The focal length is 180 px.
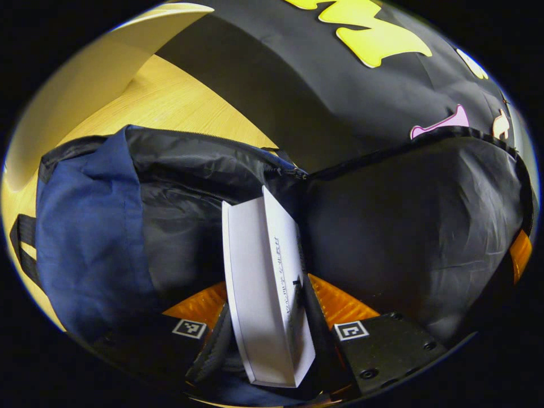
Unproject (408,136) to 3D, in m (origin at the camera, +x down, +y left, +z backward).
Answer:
(-0.201, -0.350, -0.333)

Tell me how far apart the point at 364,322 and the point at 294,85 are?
17.31 inches

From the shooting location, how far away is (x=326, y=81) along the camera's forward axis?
0.296 meters

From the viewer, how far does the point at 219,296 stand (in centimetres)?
10.1

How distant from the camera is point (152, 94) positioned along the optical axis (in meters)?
0.186

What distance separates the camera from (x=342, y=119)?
14.30 inches

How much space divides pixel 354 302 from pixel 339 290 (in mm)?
21

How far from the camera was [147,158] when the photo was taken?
112 mm

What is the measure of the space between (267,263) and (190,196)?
10.6cm

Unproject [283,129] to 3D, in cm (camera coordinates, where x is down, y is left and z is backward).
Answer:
(-21.4, -2.9, -42.0)

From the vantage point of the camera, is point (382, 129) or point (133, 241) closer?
point (133, 241)

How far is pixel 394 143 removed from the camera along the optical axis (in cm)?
37.2

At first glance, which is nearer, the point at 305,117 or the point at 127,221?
the point at 127,221

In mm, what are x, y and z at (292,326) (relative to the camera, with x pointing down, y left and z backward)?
(83, -12, -84)

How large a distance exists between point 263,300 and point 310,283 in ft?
0.164

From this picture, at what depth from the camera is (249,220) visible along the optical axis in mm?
116

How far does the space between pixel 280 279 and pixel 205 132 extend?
0.287 meters

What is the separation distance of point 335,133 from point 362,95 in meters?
0.138

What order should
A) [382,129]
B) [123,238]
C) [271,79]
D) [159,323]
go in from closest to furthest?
[159,323] → [123,238] → [271,79] → [382,129]

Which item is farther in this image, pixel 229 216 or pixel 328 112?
pixel 328 112

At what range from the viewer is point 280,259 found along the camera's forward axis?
0.109m

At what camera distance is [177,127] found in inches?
8.77

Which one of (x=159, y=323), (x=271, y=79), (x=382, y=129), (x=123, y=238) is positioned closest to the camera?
(x=159, y=323)
